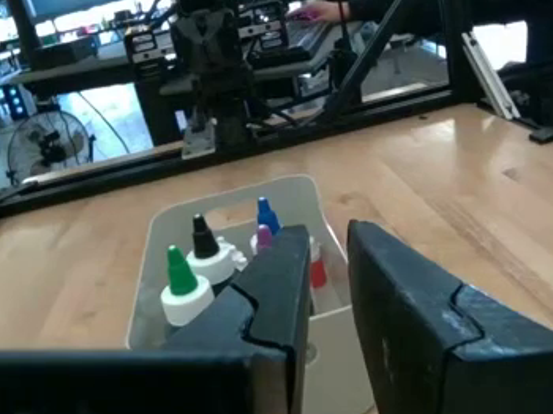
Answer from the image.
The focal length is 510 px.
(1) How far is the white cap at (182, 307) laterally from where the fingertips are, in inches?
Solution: Looks like 2.4 in left.
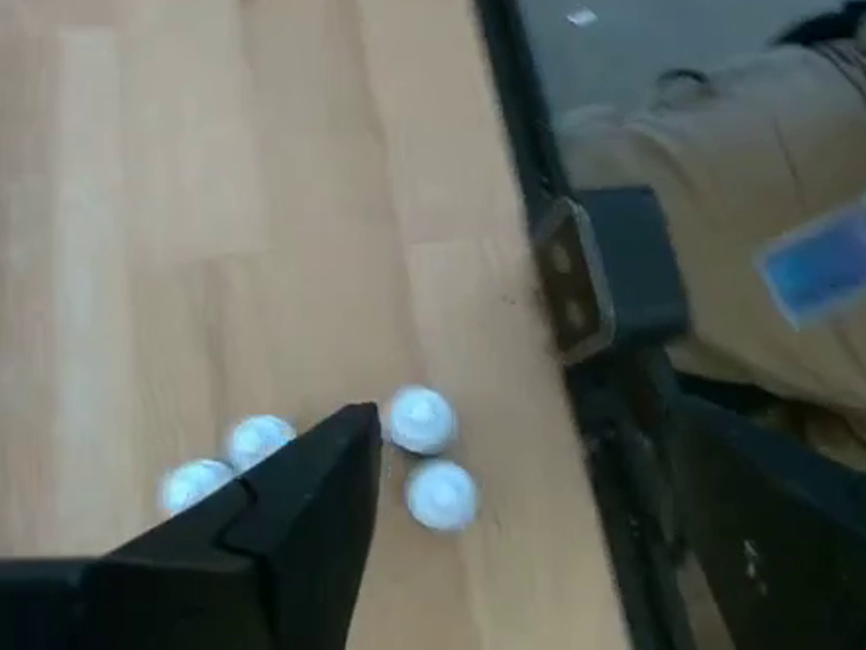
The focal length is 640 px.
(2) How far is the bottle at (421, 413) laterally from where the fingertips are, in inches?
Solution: Looks like 0.8 in left.
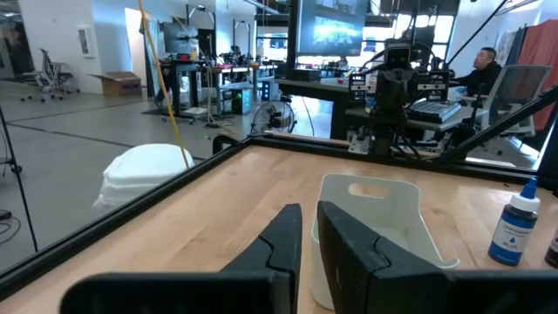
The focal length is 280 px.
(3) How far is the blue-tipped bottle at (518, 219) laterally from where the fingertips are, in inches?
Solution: Looks like 11.4 in right.
